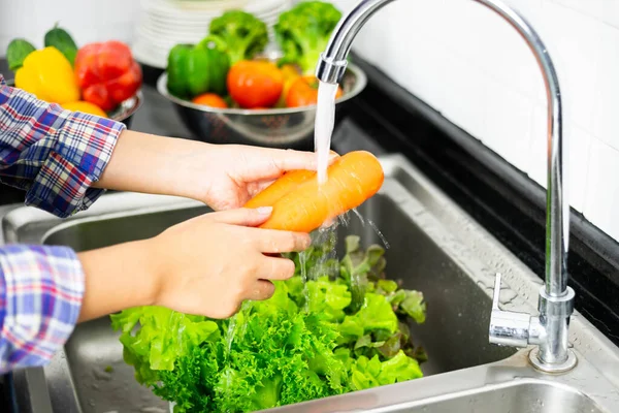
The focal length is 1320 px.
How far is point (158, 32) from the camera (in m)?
1.957
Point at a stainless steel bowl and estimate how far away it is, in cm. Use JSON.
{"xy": [260, 120], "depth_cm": 168.5}
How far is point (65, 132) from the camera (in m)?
1.432
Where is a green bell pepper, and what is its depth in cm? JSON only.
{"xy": [197, 70], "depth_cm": 175.1}
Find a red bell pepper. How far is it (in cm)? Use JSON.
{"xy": [107, 73], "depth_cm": 173.8}
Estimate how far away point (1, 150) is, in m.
1.432
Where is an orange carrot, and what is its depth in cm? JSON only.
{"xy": [329, 194], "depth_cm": 137.5}
